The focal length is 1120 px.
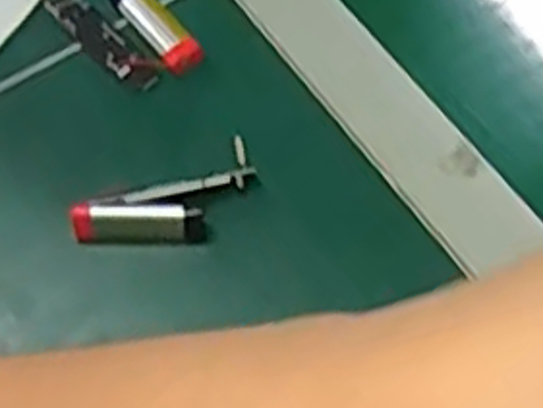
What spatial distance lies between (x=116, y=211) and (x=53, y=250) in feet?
0.202

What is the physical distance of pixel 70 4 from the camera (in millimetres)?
526

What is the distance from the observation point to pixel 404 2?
5.047ft

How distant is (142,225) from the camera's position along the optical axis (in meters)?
0.458

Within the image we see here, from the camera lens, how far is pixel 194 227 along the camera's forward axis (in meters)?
0.463

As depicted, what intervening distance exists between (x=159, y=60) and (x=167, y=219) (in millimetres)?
92

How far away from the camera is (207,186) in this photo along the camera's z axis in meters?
0.467

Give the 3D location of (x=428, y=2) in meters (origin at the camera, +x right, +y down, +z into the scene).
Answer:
(0.214, -0.274, 1.513)

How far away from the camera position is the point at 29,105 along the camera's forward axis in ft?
1.672

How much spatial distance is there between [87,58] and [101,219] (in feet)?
0.312

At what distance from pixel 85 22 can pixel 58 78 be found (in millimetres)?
31

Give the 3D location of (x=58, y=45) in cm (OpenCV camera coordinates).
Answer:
(-10.0, -7.5, 52.1)

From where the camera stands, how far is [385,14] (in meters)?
1.552

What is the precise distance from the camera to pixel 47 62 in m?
0.518

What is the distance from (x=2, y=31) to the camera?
0.525 metres

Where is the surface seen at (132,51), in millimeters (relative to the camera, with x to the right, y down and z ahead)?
(-65, -71, 516)
